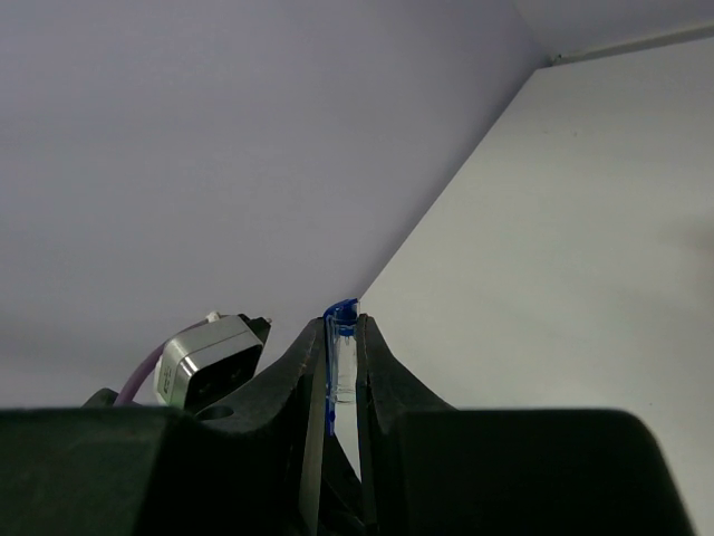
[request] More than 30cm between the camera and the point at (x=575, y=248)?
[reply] yep
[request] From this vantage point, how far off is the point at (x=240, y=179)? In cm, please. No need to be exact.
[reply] It's roughly 62cm from the lens.
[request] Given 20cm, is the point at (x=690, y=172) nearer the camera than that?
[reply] nope
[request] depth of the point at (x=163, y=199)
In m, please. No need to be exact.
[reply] About 0.59m.
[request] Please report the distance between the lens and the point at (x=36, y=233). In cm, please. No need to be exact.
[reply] I'd say 53cm.
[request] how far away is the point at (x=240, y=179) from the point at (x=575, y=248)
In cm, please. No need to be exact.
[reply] They're about 44cm apart.
